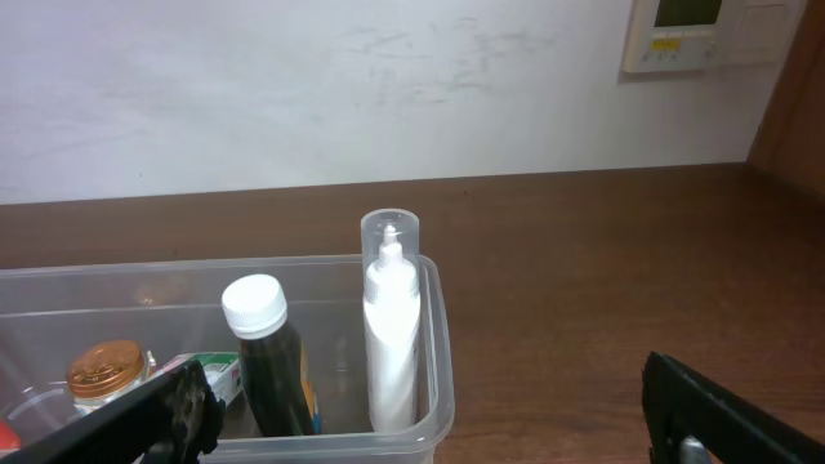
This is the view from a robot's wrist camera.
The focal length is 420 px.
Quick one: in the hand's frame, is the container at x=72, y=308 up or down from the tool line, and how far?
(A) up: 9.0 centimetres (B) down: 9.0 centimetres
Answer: B
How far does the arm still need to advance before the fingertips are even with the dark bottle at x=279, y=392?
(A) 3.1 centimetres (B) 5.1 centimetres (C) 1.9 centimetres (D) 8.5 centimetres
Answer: D
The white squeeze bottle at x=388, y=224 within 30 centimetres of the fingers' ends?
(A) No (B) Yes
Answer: B
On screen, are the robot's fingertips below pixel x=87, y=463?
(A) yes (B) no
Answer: B
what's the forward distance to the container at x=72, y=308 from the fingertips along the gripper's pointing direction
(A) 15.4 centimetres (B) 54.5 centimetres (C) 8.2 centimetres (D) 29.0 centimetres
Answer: A
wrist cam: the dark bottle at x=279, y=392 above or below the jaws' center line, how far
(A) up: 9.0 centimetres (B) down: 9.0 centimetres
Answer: B
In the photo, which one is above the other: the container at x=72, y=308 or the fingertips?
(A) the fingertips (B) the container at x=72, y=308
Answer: B
